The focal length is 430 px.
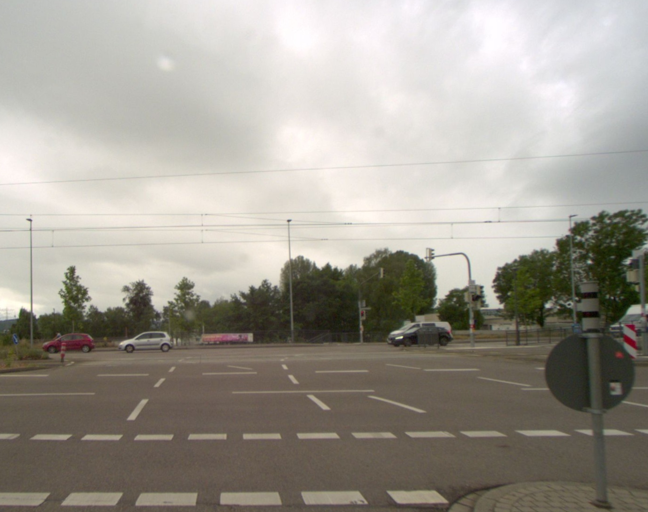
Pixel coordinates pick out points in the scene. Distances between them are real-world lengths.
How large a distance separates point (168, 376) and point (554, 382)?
10408mm

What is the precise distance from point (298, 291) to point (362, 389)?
200ft

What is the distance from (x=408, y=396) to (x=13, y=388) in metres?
9.58

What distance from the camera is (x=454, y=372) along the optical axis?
45.9 ft

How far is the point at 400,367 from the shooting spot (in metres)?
15.2

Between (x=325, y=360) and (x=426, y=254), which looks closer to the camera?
(x=325, y=360)

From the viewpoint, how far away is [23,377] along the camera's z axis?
1090 cm

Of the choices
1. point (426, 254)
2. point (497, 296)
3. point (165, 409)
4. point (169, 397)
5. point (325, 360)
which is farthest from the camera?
point (497, 296)

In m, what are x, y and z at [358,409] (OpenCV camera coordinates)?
(0.60, 2.88, 8.11)

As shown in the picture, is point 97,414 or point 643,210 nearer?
point 97,414

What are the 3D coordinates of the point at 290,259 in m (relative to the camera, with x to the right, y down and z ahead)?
(-3.72, 0.36, 43.32)

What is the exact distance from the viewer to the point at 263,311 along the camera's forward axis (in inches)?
2617

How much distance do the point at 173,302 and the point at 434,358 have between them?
28.1m

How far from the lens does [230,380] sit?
38.1 ft

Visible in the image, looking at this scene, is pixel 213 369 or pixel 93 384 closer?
pixel 93 384

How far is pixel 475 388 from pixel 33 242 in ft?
128

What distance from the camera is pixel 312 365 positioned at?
619 inches

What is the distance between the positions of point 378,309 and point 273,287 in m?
17.3

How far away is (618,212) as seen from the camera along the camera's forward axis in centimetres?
6867

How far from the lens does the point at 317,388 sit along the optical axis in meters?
10.3

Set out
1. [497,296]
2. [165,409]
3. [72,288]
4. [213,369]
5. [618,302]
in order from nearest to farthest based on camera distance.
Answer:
[165,409]
[213,369]
[72,288]
[618,302]
[497,296]

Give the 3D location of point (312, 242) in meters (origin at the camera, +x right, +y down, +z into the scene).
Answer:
(-0.78, -0.59, 20.99)

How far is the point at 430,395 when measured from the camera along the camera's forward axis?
385 inches
